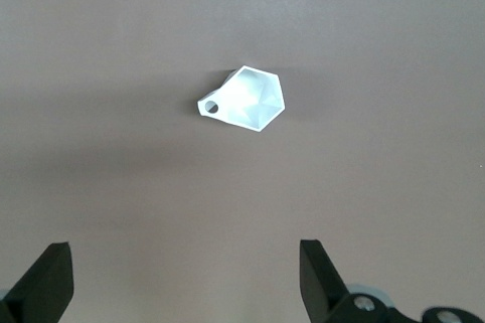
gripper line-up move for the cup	Right 6.9cm / up 2.6cm
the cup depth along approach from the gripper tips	40.8cm
